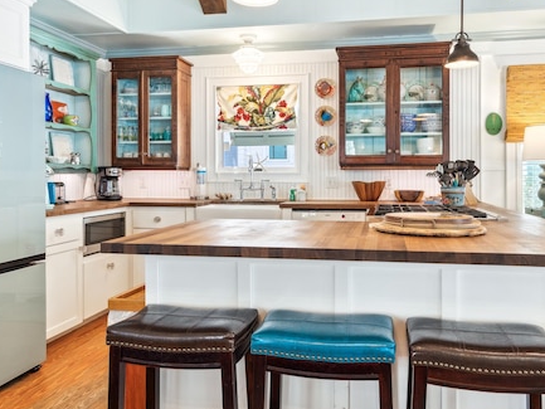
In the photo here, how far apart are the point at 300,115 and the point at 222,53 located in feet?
3.42

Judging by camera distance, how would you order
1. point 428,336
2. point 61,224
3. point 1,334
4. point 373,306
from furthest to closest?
point 61,224, point 1,334, point 373,306, point 428,336

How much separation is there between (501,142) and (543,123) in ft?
1.24

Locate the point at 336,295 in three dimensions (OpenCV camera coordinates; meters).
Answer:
(0.24, 0.34, 1.88)

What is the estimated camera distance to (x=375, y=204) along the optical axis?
4462mm

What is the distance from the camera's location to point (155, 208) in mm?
4655

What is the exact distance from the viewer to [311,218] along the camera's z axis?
437 cm

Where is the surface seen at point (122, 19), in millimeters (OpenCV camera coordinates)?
(-1364, -1683, 4587)

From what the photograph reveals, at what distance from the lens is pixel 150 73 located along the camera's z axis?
5016 millimetres

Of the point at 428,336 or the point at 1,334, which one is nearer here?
the point at 428,336

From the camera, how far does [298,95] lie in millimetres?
5115

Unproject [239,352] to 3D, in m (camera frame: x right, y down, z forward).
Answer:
(-0.11, 0.50, 1.67)

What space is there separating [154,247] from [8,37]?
6.42 ft

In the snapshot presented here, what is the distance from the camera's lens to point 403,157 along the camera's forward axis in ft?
15.3

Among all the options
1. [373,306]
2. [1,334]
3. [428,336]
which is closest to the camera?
[428,336]

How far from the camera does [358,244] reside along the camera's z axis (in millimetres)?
1757

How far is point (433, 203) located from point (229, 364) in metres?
2.47

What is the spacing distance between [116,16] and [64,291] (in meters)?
2.44

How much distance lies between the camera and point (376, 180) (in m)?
5.03

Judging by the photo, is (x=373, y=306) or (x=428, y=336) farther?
(x=373, y=306)

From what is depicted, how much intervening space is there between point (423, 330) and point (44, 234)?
8.15ft

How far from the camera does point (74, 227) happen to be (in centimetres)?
376
